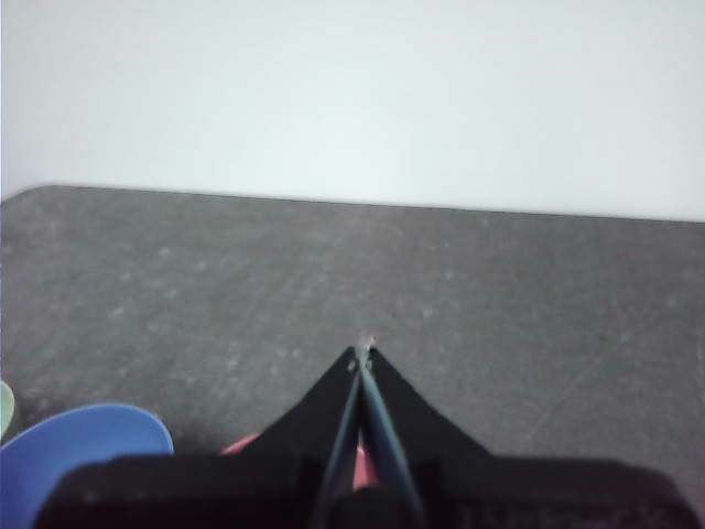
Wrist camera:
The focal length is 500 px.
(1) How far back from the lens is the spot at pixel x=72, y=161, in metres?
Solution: 0.925 metres
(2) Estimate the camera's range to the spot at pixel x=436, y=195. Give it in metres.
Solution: 0.797 metres
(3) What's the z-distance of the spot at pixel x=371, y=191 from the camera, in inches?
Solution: 32.2 inches
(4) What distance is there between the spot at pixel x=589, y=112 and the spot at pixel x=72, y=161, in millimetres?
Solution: 882 millimetres
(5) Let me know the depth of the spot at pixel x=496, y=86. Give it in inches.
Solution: 27.2 inches
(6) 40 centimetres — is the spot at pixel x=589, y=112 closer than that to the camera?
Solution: nope
